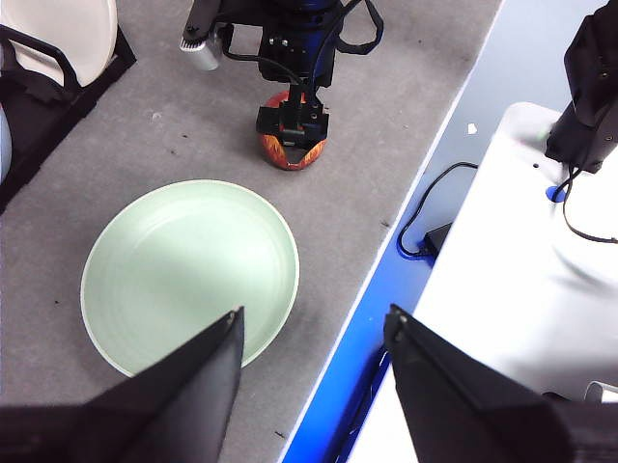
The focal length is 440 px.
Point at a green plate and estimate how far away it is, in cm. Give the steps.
Location: (198, 250)
Edge pixels: (81, 285), (298, 265)
Size in pixels = sqrt((298 - 81)**2 + (285 - 265)**2) = 218 px
True size ~ 20.0 cm
Depth = focal length * true size / size in pixels = 440 * 20.0 / 218 = 40.4 cm
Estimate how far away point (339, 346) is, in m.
0.415
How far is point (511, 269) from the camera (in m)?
0.424
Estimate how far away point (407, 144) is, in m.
0.496
